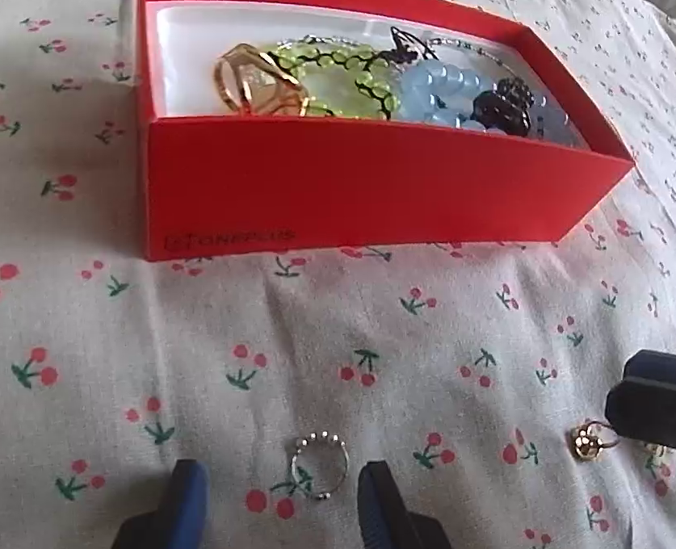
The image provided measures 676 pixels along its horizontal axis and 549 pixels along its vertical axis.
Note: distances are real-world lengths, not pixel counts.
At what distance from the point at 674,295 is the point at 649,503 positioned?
0.12 m

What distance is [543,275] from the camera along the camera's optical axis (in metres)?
0.19

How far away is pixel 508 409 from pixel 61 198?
15.8cm

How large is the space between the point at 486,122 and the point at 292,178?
3.41 inches

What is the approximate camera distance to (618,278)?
0.20 meters

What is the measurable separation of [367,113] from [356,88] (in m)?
0.01

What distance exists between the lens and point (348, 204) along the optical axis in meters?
0.15

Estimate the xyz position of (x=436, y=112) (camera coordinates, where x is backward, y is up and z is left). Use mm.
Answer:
(-165, 57, -35)

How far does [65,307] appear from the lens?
0.12 metres

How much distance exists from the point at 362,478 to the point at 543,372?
8.6cm

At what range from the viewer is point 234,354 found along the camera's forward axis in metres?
0.13

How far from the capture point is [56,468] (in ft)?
0.32

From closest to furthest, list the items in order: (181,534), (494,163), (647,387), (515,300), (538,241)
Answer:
1. (181,534)
2. (647,387)
3. (494,163)
4. (515,300)
5. (538,241)

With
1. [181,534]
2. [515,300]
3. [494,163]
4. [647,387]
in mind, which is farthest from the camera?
[515,300]

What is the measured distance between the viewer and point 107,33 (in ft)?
0.63

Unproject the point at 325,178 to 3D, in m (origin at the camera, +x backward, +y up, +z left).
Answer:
(-0.137, 0.027, 0.003)

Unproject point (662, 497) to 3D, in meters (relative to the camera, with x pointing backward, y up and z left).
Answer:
(-0.149, -0.079, -0.130)

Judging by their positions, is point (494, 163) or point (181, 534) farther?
point (494, 163)

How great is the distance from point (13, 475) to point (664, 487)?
0.721ft

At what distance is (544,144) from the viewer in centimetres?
14.8

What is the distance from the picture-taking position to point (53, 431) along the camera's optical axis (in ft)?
0.33

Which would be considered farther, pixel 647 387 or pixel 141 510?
pixel 647 387

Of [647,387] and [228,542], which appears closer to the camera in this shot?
[228,542]
